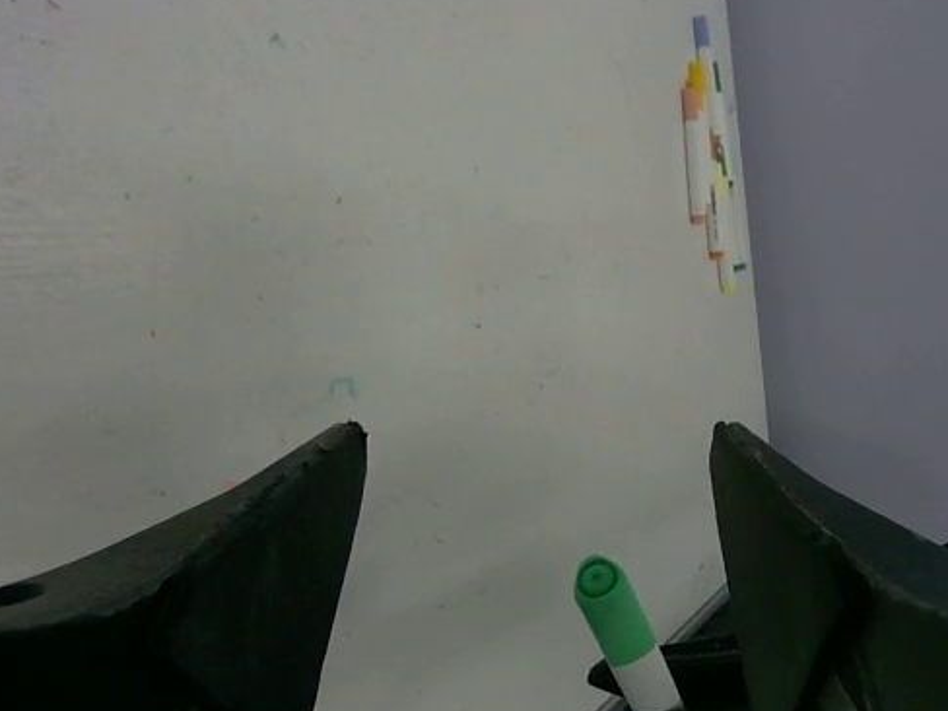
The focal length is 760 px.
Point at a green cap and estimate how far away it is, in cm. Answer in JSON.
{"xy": [605, 593], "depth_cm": 16.6}
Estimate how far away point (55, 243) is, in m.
0.233
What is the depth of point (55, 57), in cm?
23.8
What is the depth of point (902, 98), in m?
0.767
